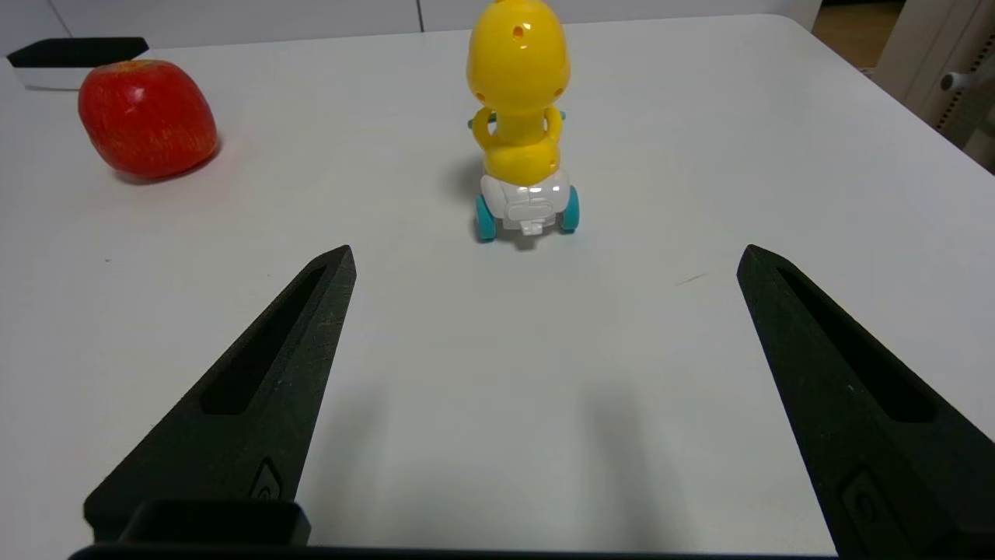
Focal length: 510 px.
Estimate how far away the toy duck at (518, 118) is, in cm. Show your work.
True size ≈ 5.2 cm
Edges: (468, 122), (564, 116)
Size in pixels = √((564 - 468)² + (122 - 116)²) = 96 px
Depth = focal length · true size / size in pixels = 510 · 5.2 / 96 = 27.6 cm
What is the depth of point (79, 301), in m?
0.28
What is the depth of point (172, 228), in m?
0.32
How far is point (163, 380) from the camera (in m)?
0.23
